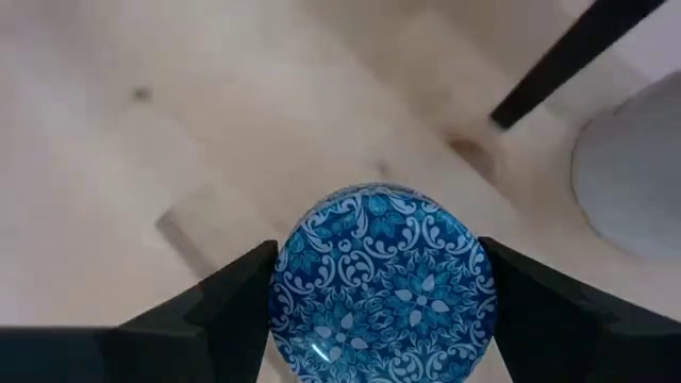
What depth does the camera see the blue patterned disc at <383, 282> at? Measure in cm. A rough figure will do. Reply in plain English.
The distance between the lens and the blue patterned disc at <383, 282> is 8 centimeters.
